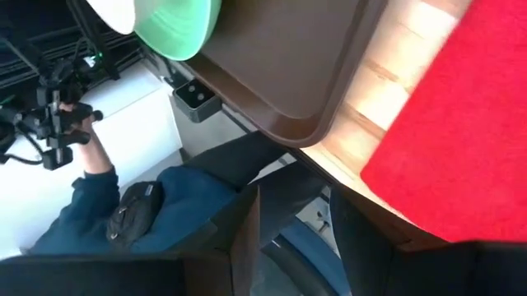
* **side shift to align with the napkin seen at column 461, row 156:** right: 11 centimeters
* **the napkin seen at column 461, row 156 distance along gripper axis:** 6 centimeters
